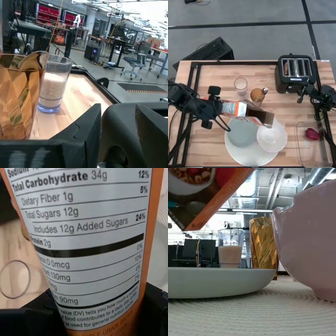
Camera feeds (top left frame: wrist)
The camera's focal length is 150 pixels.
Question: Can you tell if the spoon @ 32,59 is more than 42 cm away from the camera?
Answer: no

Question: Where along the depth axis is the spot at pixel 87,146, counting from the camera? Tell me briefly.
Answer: That's 7 cm.

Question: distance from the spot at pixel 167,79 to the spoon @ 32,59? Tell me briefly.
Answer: Best guess: 600 cm.

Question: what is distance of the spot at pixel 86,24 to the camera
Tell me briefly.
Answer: Estimated at 580 cm.

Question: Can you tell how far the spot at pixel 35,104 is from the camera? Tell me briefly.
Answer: The depth is 29 cm.

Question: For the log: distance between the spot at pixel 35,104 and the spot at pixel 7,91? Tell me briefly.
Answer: Around 5 cm.

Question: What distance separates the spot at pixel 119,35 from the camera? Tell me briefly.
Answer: Depth: 505 cm.

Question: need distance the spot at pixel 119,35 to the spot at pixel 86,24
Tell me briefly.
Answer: ~147 cm

